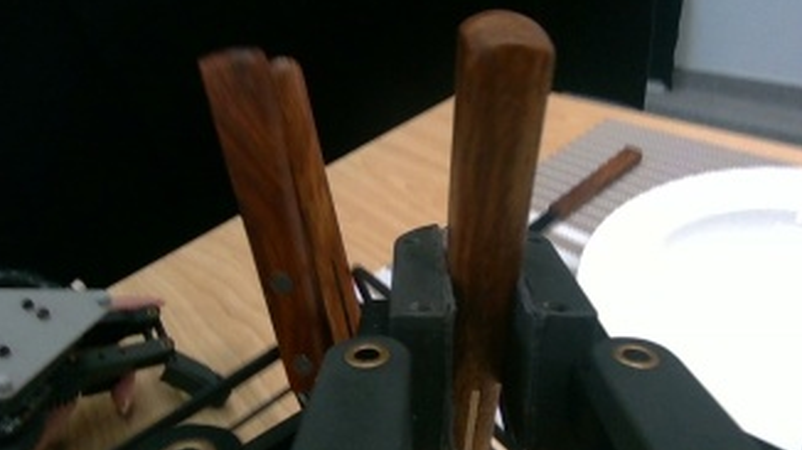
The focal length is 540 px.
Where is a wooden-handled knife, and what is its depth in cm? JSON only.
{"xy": [254, 87], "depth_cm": 13.3}
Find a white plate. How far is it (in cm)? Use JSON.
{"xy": [761, 266], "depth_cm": 30.7}
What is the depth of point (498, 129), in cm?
7.2
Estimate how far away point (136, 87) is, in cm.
101.1
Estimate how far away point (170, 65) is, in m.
1.035
